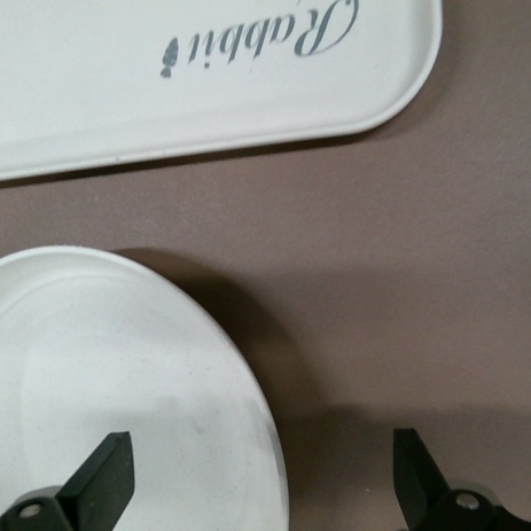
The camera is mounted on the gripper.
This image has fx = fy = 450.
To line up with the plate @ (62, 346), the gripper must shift left.
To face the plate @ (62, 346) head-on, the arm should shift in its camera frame up.
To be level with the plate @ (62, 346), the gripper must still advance 0.050 m.
